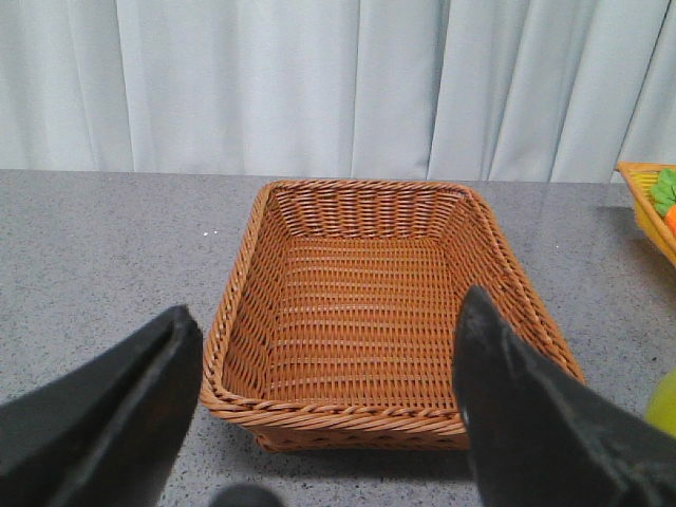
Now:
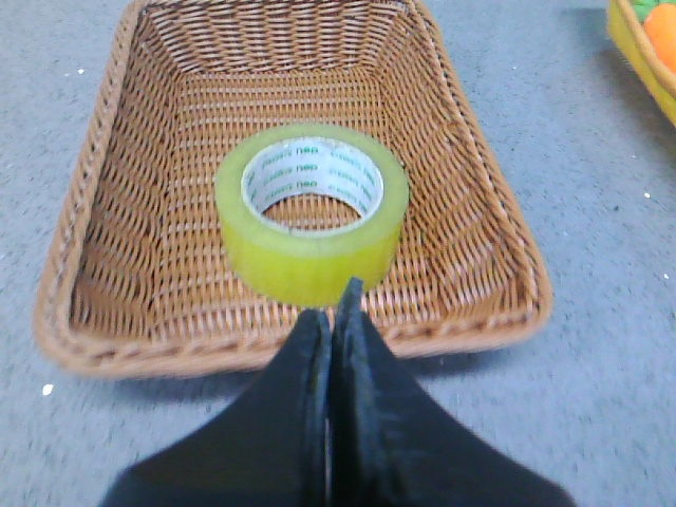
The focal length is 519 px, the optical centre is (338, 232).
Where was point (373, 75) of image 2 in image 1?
[438, 244]
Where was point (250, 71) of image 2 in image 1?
[342, 236]
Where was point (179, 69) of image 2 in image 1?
[289, 232]
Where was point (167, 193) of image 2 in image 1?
[277, 317]
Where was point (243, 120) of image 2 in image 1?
[336, 270]
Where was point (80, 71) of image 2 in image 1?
[215, 232]
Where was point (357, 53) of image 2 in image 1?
[426, 227]
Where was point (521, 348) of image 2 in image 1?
hidden
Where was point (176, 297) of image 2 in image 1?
[283, 392]
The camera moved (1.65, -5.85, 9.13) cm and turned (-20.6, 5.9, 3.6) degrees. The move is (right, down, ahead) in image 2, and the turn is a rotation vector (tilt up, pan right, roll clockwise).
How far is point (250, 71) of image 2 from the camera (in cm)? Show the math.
Match in image 1: (342, 236)
Lens distortion: small
Corrected for the turn = (342, 236) rotated by (20.6, -5.9, -3.6) degrees = (280, 42)
Parallax in x = 280 - 250 = 30 px
Pixels from centre = 280 - 338 = -58 px
Depth = (focal length * move right - pixels from centre * move ahead) / parallax = (519 * 1.65 - (-58) * 9.13) / 30 = (856.35 - (-529.54)) / 30 = 1385.89 / 30 = 46.2 cm
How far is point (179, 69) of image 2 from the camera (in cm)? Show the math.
Match in image 1: (289, 232)
Lens distortion: small
Corrected for the turn = (289, 232) rotated by (20.6, -5.9, -3.6) degrees = (222, 41)
Parallax in x = 222 - 179 = 43 px
Pixels from centre = 222 - 338 = -116 px
Depth = (focal length * move right - pixels from centre * move ahead) / parallax = (519 * 1.65 - (-116) * 9.13) / 43 = (856.35 - (-1059.08)) / 43 = 1915.43 / 43 = 44.5 cm
